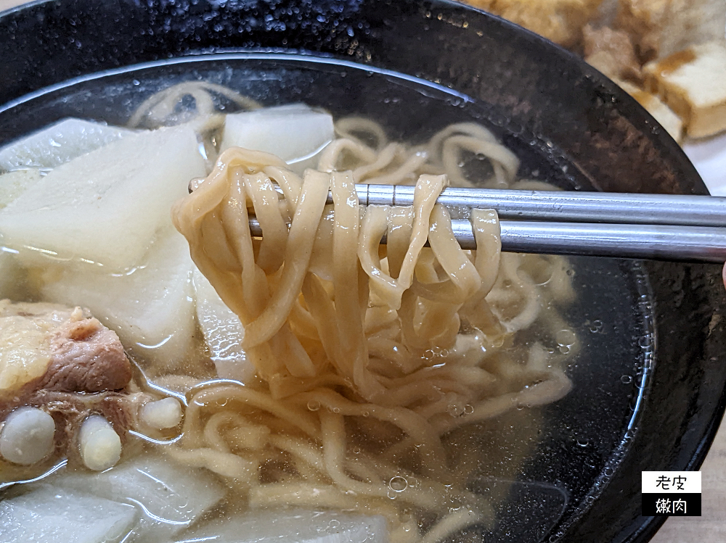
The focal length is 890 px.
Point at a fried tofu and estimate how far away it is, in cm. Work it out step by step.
Position in the image: (655, 109)
Opposite edges: (614, 80), (682, 133)
Apparent size = sqrt((682 - 614)**2 + (133 - 80)**2) = 86 px
Actual size ~ 2.8 cm
Depth = focal length * actual size / apparent size = 890 * 2.8 / 86 = 29.0 cm
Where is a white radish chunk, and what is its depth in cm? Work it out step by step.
Position in the image: (136, 299)
Opposite edges: (42, 272), (193, 317)
Apparent size = sqrt((193 - 42)**2 + (317 - 272)**2) = 158 px
Actual size ~ 4.1 cm
Depth = focal length * actual size / apparent size = 890 * 4.1 / 158 = 23.1 cm
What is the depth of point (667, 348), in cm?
22.9
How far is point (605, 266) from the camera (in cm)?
25.0
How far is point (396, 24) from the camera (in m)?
0.282
